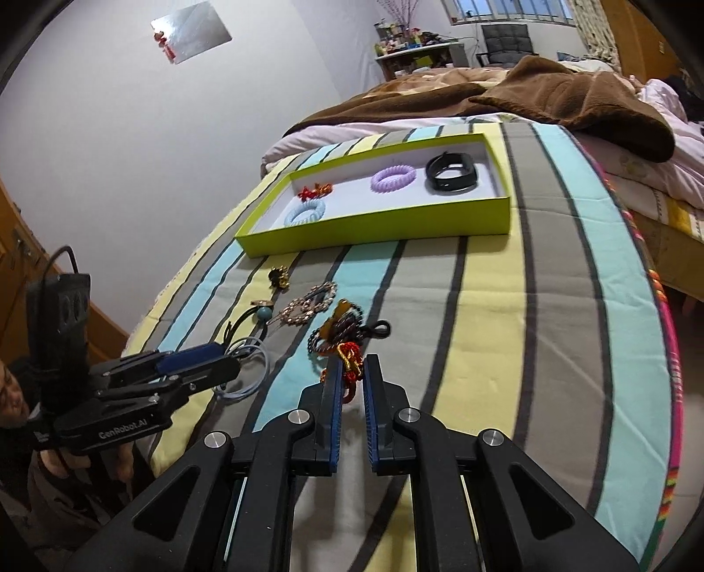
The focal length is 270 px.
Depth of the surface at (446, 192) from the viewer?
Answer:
About 243 millimetres.
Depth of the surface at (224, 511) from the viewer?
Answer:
About 46 millimetres.
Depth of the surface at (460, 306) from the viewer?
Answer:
About 162 millimetres.
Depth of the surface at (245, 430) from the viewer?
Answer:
About 156 millimetres.
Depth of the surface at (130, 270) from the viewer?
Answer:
About 994 millimetres.
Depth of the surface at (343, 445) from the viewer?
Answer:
About 132 millimetres.
